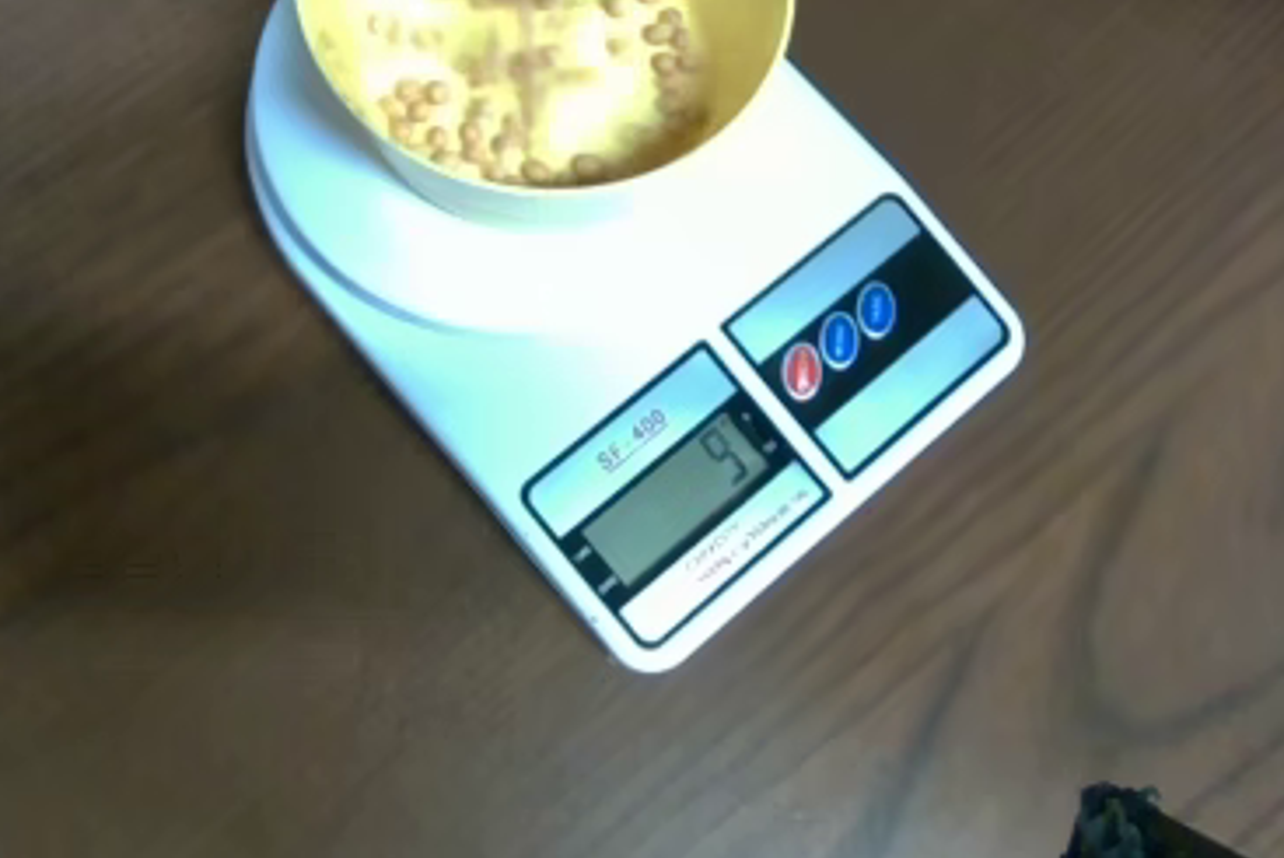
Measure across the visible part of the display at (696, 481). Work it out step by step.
True size ≈ 5.1 cm
Endpoints: (606, 558), (748, 439)
Size in the image = √((748 − 606)² + (558 − 439)²) = 185 px
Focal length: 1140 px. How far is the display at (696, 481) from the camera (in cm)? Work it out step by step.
Distance from the camera = focal length × true size / size in the image = 1140 × 5.1 / 185 = 31.4 cm
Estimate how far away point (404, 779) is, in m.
0.302
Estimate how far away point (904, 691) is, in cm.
31.3
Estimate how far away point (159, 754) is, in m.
0.301
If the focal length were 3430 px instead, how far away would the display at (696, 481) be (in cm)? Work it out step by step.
Distance from the camera = focal length × true size / size in the image = 3430 × 5.1 / 185 = 94.6 cm
